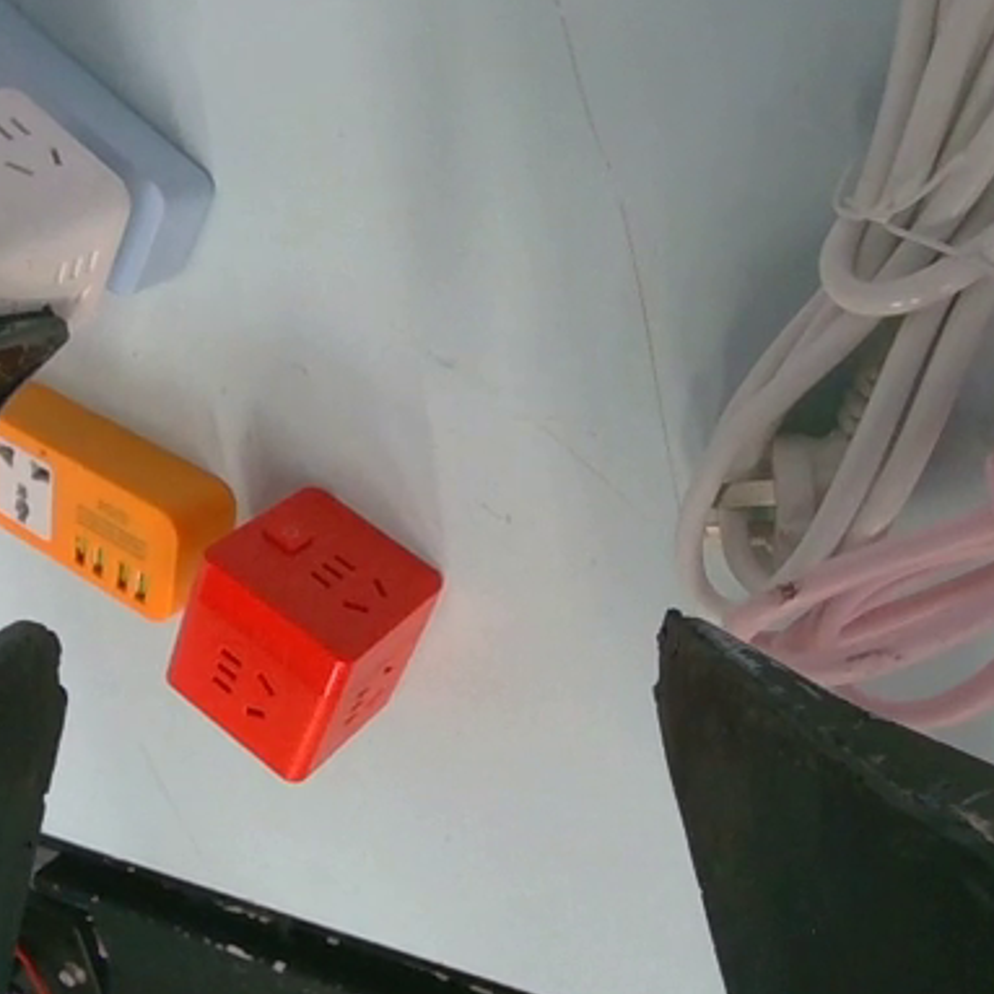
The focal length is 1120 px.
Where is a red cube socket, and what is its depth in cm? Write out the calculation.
Location: (310, 608)
Edge pixels: (224, 728), (370, 526)
Apparent size = sqrt((370 - 224)^2 + (728 - 526)^2) = 249 px
True size: about 8.0 cm
Distance = focal length * true size / apparent size = 1120 * 8.0 / 249 = 36.0 cm
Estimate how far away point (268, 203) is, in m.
0.35
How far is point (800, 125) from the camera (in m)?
0.25
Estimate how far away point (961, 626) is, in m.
0.21
